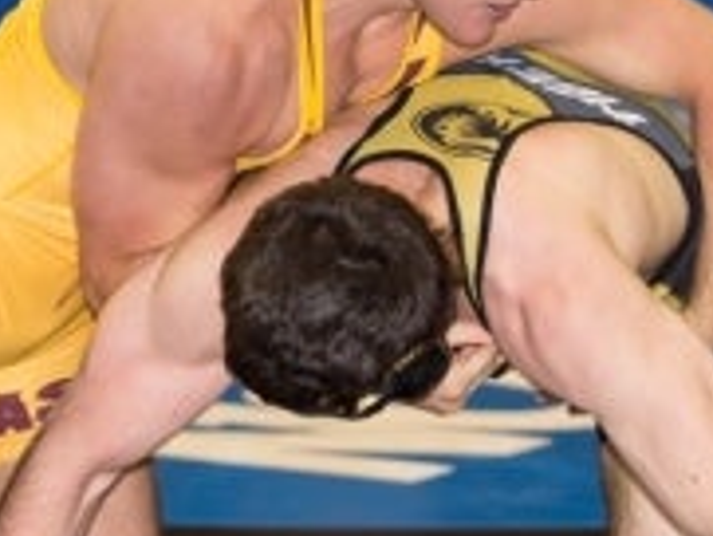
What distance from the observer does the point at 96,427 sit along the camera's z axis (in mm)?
5784

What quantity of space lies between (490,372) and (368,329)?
452mm

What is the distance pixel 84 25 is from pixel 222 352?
2.57ft

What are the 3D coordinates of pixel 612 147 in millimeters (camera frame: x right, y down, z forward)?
(313, -147, 5929)

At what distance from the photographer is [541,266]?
217 inches

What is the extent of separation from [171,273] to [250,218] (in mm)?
260

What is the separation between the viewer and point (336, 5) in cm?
606

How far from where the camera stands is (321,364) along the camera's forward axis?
519cm

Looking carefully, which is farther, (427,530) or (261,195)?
(427,530)

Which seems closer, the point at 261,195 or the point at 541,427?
the point at 261,195

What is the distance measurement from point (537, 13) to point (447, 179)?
59cm

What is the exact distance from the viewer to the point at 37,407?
6602mm

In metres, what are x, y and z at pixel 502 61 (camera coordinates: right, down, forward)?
(0.19, -0.26, 6.18)

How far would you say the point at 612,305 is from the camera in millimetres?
5518

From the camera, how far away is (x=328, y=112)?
6155 millimetres

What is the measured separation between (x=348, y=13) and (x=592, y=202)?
51cm

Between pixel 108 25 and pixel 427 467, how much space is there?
2521mm

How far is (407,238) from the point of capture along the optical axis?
5.23 meters

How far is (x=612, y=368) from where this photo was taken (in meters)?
5.50

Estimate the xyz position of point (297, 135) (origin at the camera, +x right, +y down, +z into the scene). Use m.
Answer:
(-0.07, -0.17, 6.12)
